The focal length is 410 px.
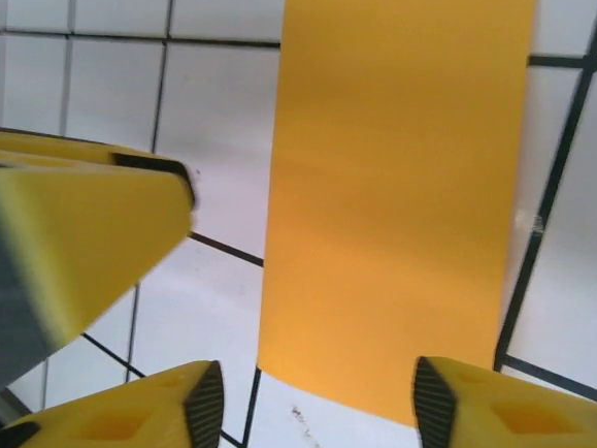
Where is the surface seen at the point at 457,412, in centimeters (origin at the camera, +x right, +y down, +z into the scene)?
(2.7, 3.2, 6.7)

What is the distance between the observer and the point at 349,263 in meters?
0.172

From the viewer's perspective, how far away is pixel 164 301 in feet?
0.790

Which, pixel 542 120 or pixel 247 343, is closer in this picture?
pixel 542 120

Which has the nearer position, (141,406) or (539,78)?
(141,406)

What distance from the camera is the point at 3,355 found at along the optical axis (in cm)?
7.6

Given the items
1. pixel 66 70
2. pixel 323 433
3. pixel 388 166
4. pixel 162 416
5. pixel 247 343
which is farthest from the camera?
pixel 66 70

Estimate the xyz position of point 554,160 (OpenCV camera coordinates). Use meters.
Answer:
(0.083, -0.021, 0.129)

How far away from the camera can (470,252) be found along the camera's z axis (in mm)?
145

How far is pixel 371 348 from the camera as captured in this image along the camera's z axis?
169mm

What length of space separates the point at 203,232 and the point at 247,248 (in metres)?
0.032

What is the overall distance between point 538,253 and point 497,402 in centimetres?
8.3

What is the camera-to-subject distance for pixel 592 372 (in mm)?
126

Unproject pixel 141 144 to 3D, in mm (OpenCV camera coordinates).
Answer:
(-93, -47, 243)

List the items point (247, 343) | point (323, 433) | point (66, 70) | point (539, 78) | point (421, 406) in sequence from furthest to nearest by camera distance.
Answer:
point (66, 70)
point (247, 343)
point (323, 433)
point (539, 78)
point (421, 406)

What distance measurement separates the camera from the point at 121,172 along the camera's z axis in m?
0.089

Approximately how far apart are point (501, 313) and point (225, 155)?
5.66 inches

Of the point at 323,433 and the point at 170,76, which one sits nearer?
the point at 323,433

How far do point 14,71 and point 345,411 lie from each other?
34.8 centimetres

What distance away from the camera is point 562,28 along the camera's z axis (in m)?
0.126

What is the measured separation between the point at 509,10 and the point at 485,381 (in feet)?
0.400

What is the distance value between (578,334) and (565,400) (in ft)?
0.252

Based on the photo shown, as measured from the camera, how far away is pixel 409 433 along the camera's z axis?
16.1 cm
